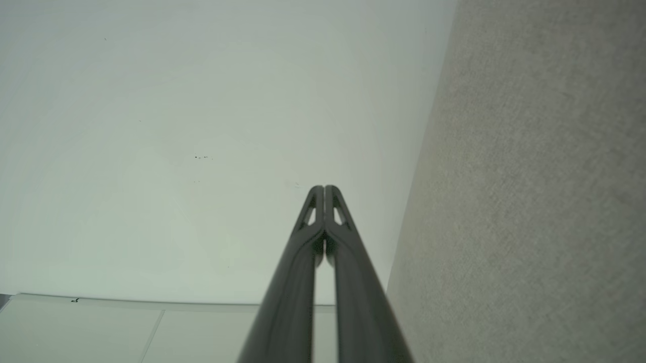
(1) Distance of the surface at [141, 49] from camera < 10 in?
Solution: no
(2) Seen from the camera, which is farther off, the surface at [214, 266] or the surface at [387, 29]?
Solution: the surface at [214, 266]
(3) Need the camera-distance difference: the surface at [54, 228] minus the surface at [266, 77].
Solution: 6.8 in
(4) Range to the surface at [228, 322]?
Solution: 31.7 in
